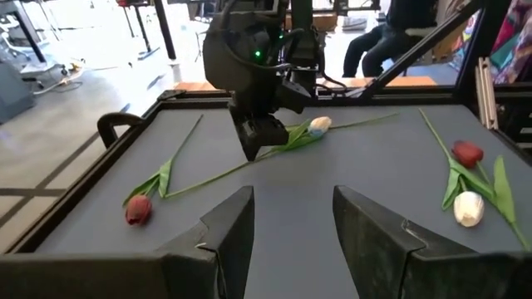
**A caption banner slides in from one edge of the photo. From which edge, bottom or top, must it come to cover the red tulip at (136, 207) before the white tulip at (318, 124)?**
bottom

**Suppose a straight sweep across the picture passes the white tulip at (318, 124) and then the red tulip at (136, 207). Does it end on the right or left side?**
left

**In a horizontally flipped copy of this photo, is the red tulip at (136, 207) to the left or right of the white tulip at (318, 124)?**
right

